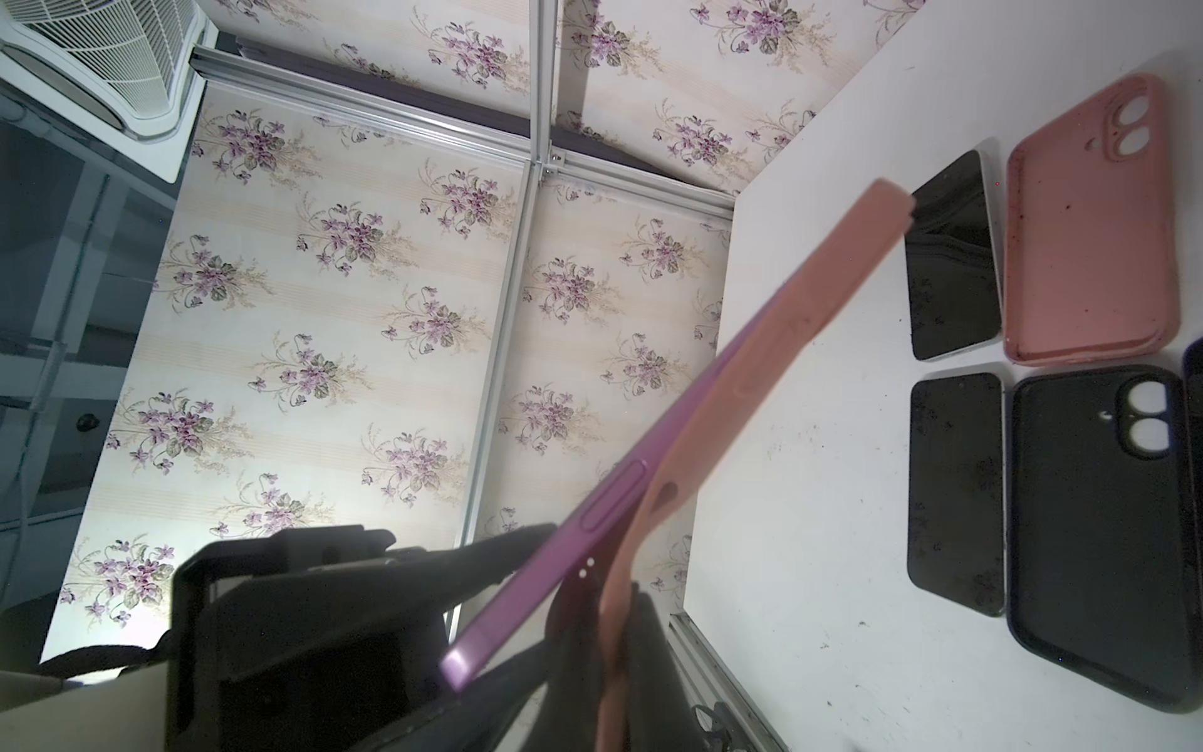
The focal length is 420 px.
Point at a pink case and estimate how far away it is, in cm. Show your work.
Location: (1092, 270)
Endpoints: (1079, 104), (1093, 360)
Span in the image = sqrt((1093 - 1079)^2 + (360 - 104)^2) = 256 px
True span: about 15.9 cm
Depth = focal length * true span / span in the image = 420 * 15.9 / 256 = 26.1 cm
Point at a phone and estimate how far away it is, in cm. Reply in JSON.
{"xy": [954, 526], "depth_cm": 29.6}
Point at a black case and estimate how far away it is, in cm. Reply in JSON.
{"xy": [1100, 531], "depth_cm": 22.3}
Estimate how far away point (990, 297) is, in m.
0.299
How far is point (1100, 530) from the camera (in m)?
0.223
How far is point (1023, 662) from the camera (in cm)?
24.9
